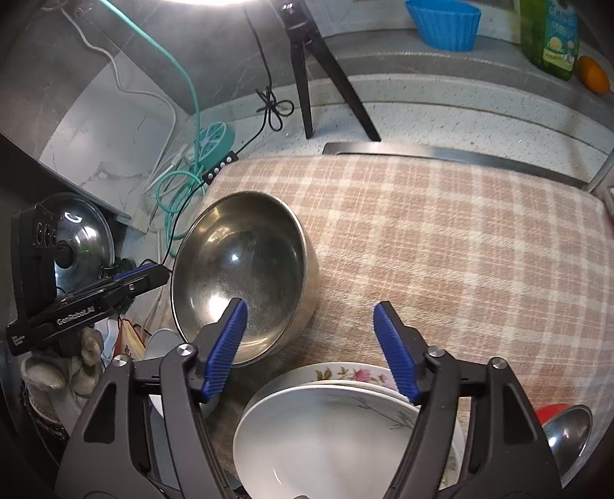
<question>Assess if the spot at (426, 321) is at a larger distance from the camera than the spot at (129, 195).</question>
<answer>no</answer>
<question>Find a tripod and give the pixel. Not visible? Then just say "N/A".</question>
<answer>(300, 66)</answer>
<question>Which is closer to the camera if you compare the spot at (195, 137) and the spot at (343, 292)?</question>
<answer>The spot at (343, 292) is the nearer one.</answer>
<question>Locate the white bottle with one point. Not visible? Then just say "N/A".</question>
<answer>N/A</answer>
